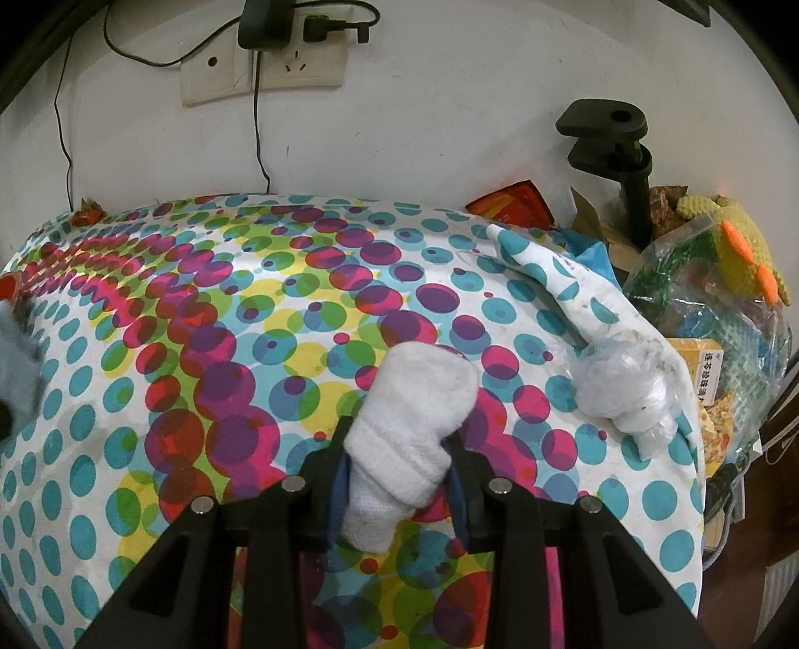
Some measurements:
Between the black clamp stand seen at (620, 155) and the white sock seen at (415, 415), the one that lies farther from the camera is the black clamp stand.
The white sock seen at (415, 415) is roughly 3 centimeters across.
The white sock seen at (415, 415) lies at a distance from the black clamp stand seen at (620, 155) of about 26 centimeters.
